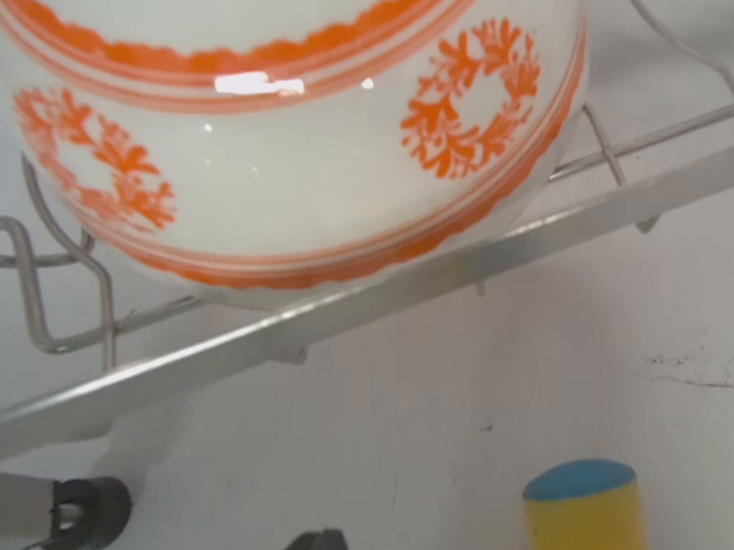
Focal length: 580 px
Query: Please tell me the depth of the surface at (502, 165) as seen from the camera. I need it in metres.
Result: 0.093
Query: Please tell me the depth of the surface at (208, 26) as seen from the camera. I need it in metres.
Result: 0.081
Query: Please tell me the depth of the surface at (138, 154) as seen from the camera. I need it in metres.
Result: 0.089
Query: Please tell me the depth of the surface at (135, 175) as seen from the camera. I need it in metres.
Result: 0.091
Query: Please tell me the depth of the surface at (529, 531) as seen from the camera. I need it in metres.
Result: 0.142
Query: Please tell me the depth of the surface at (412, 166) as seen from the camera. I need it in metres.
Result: 0.088
